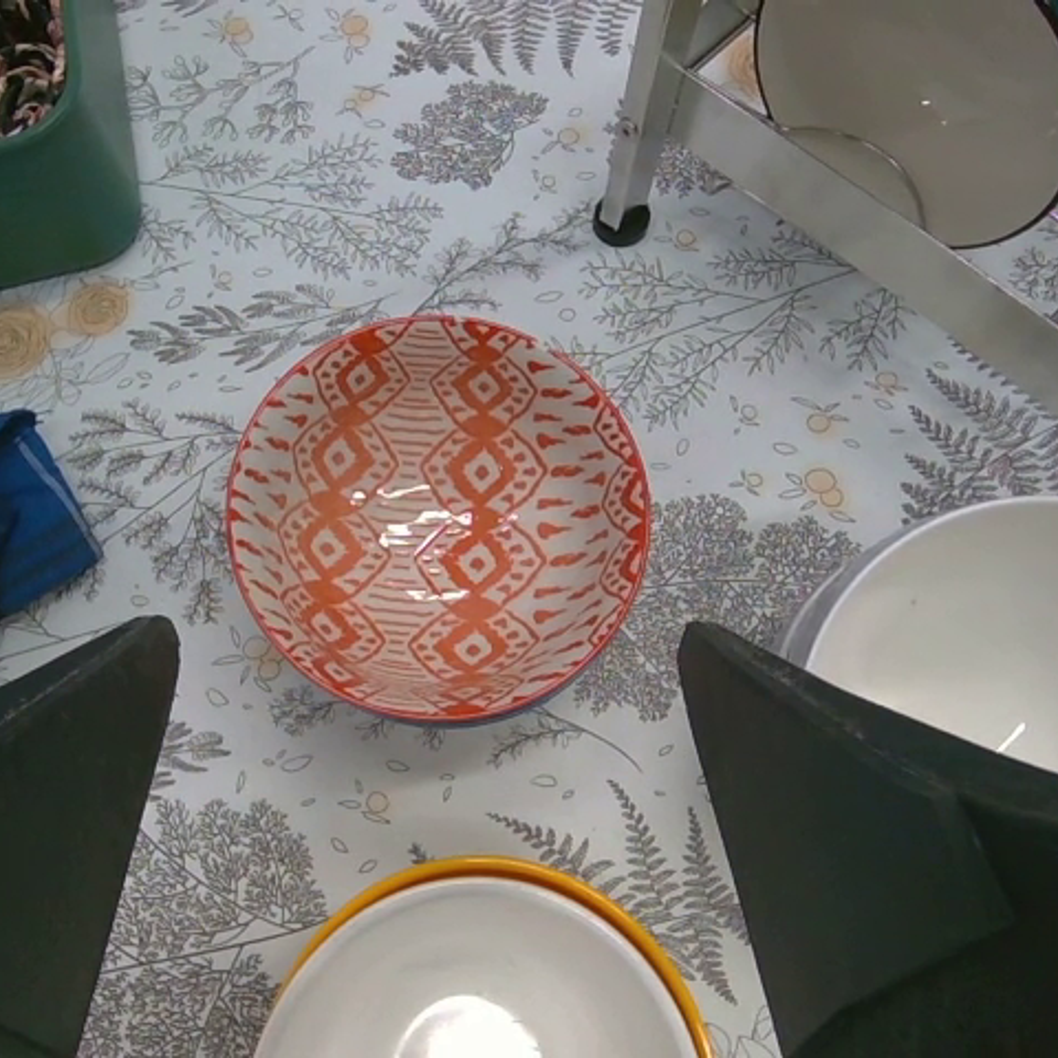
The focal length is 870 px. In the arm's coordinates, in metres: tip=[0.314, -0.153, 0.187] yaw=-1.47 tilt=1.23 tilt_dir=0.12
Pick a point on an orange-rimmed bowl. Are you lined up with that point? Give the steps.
Orange-rimmed bowl: pixel (644, 968)
Spot straight below the gripper: (441, 712)
Gap right in the image: about 0.053 m
Gap up in the image: about -0.063 m
Image right, in the arm's axes = (cos(yaw), sin(yaw)) = (cos(-1.47), sin(-1.47)) = (0.101, -0.995)
Image up, in the arm's axes = (-sin(yaw), cos(yaw)) = (0.995, 0.101)
Move = gap right * image right + gap up * image up = 0.053 * (0.101, -0.995) + (-0.063) * (0.995, 0.101) = (-0.057, -0.059) m
New position = tip + move = (0.314, -0.153) + (-0.057, -0.059) = (0.257, -0.212) m
Distance to move = sqrt((-0.057)^2 + (-0.059)^2) = 0.082 m
Lined up (within 0.02 m)? 0.082 >= 0.02, so no
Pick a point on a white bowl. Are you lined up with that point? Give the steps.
White bowl: pixel (997, 627)
Spot straight below the gripper: (441, 712)
Gap right in the image: about 0.170 m
Gap up in the image: about 0.032 m
Image right, in the arm's axes = (cos(yaw), sin(yaw)) = (cos(-1.47), sin(-1.47)) = (0.101, -0.995)
Image up, in the arm's axes = (-sin(yaw), cos(yaw)) = (0.995, 0.101)
Move = gap right * image right + gap up * image up = 0.170 * (0.101, -0.995) + 0.032 * (0.995, 0.101) = (0.049, -0.166) m
New position = tip + move = (0.314, -0.153) + (0.049, -0.166) = (0.363, -0.319) m
Distance to move = sqrt(0.049^2 + (-0.166)^2) = 0.173 m
Lined up (within 0.02 m)? 0.173 >= 0.02, so no
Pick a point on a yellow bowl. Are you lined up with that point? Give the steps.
Yellow bowl: pixel (543, 876)
Spot straight below the gripper: (441, 712)
Gap right in the image: about 0.028 m
Gap up in the image: about -0.040 m
Image right, in the arm's axes = (cos(yaw), sin(yaw)) = (cos(-1.47), sin(-1.47)) = (0.101, -0.995)
Image up, in the arm's axes = (-sin(yaw), cos(yaw)) = (0.995, 0.101)
Move = gap right * image right + gap up * image up = 0.028 * (0.101, -0.995) + (-0.040) * (0.995, 0.101) = (-0.037, -0.032) m
New position = tip + move = (0.314, -0.153) + (-0.037, -0.032) = (0.277, -0.185) m
Distance to move = sqrt((-0.037)^2 + (-0.032)^2) = 0.049 m
Lined up (within 0.02 m)? 0.049 >= 0.02, so no
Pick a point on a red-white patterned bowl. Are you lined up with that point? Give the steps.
Red-white patterned bowl: pixel (439, 497)
Spot straight below the gripper: (441, 712)
Gap right in the image: about -0.002 m
Gap up in the image: about 0.077 m
Image right, in the arm's axes = (cos(yaw), sin(yaw)) = (cos(-1.47), sin(-1.47)) = (0.101, -0.995)
Image up, in the arm's axes = (-sin(yaw), cos(yaw)) = (0.995, 0.101)
Move = gap right * image right + gap up * image up = -0.002 * (0.101, -0.995) + 0.077 * (0.995, 0.101) = (0.076, 0.010) m
New position = tip + move = (0.314, -0.153) + (0.076, 0.010) = (0.390, -0.143) m
Distance to move = sqrt(0.076^2 + 0.010^2) = 0.077 m
Lined up (within 0.02 m)? 0.077 >= 0.02, so no
